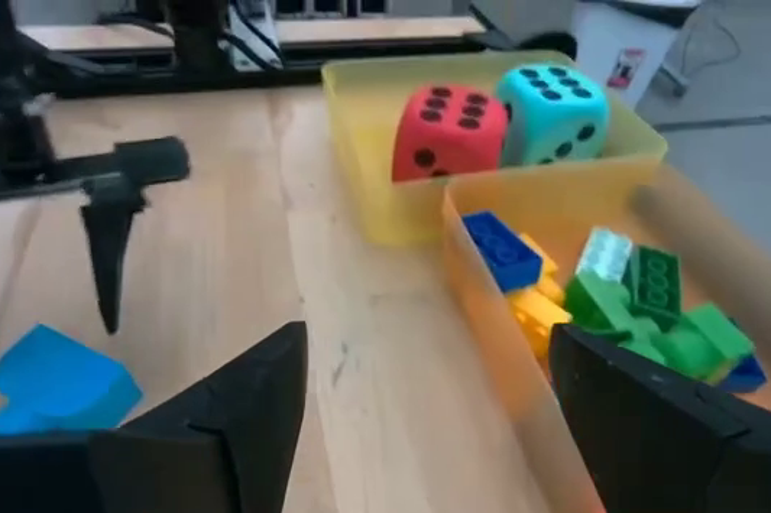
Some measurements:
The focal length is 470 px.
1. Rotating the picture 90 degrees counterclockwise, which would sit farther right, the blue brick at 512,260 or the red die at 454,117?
the blue brick
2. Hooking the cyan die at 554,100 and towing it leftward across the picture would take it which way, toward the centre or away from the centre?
toward the centre
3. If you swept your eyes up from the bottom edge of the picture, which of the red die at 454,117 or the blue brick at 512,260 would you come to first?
the blue brick
